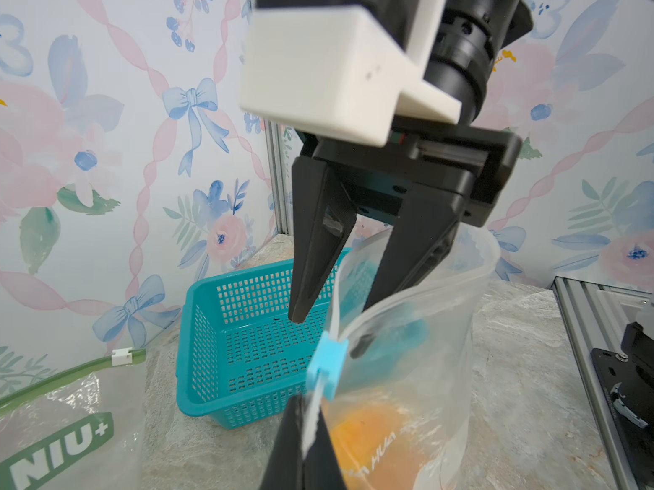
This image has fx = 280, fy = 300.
**Guess how far pixel [272, 193] is from the lens.
[A] 1602 mm
[B] 2963 mm
[C] 866 mm
[D] 468 mm**
[C]

**Pixel [297, 92] is how far from the camera?
[A] 61 mm
[B] 42 mm**
[A]

**So how far away from us is pixel [143, 40] in this picture?
[A] 458 mm
[B] 280 mm**
[A]

**How far back from the lens is pixel [87, 111]?
[A] 50 mm
[B] 401 mm
[C] 200 mm
[D] 99 mm**
[B]

**Camera-to-pixel [218, 235] range?
[A] 2848 mm
[B] 687 mm
[C] 1104 mm
[D] 1773 mm**
[B]

**Hey, which is nearer the camera, pixel [518, 370] or pixel [501, 465]?
[A] pixel [518, 370]
[B] pixel [501, 465]**
[B]

